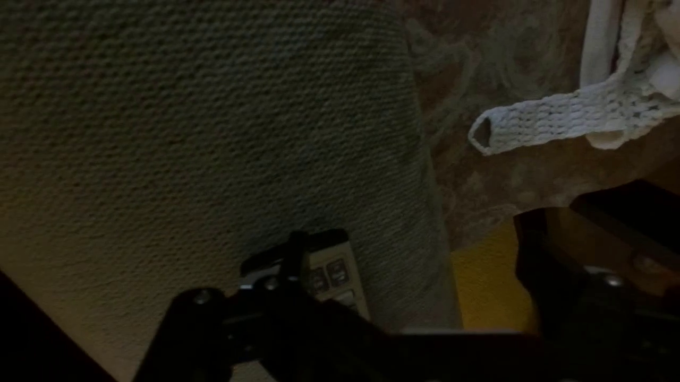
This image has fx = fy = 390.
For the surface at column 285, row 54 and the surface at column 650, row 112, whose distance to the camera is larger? The surface at column 650, row 112.
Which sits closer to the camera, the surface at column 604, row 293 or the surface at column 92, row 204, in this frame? The surface at column 604, row 293.
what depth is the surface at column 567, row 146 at ~39.4 cm.
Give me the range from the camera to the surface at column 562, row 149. ~39.5 cm.
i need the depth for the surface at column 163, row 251 ~15.8 cm.
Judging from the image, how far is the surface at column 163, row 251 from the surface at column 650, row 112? ~42.6 cm.
